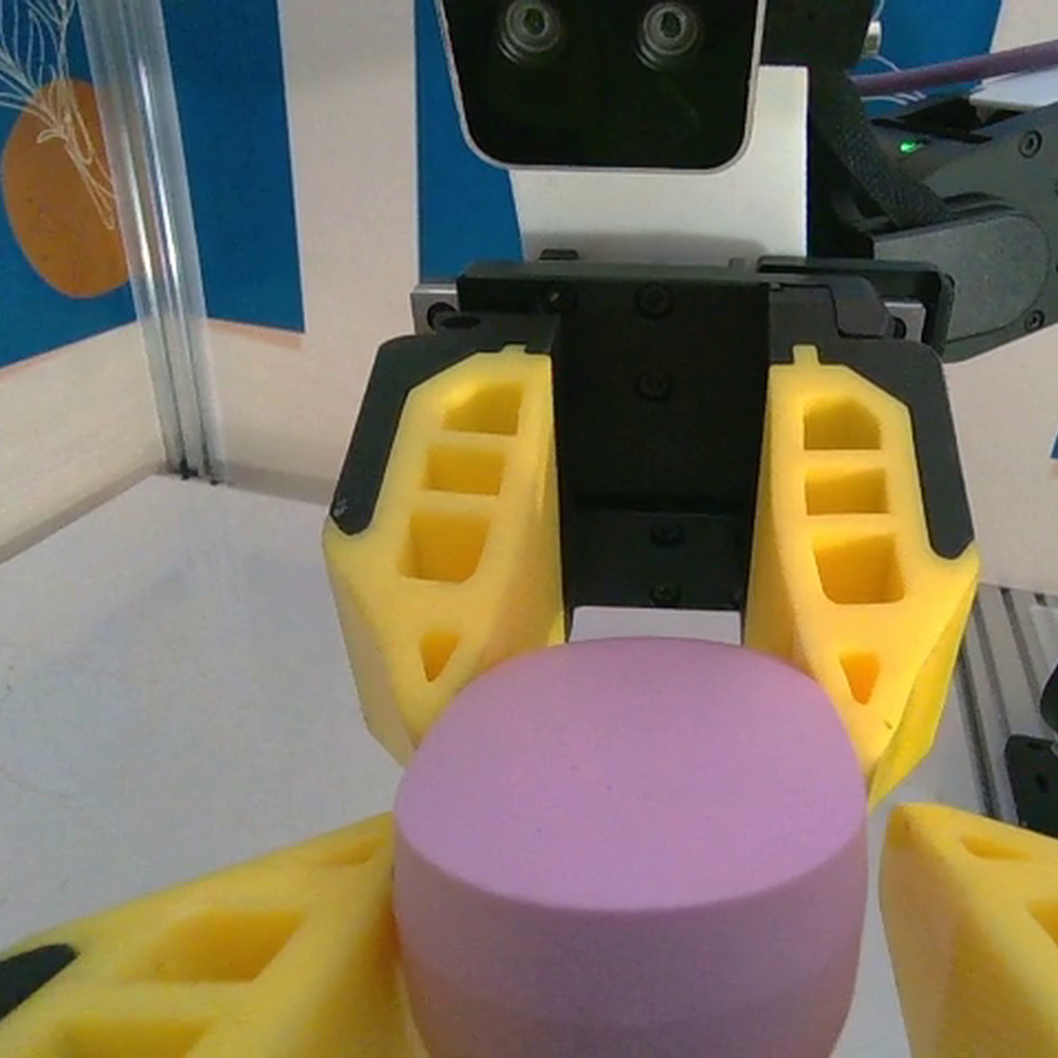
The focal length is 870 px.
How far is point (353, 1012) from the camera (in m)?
0.066
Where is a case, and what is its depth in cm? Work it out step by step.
Pixel: (631, 849)
Edge pixels: (397, 847), (867, 847)
Size in the image = 867 − 397 = 470 px
Physical size ≈ 3.6 cm
Distance = focal length × physical size ÷ size in the image = 870 × 3.6 ÷ 470 = 6.7 cm
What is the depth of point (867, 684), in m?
0.100
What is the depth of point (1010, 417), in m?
0.694
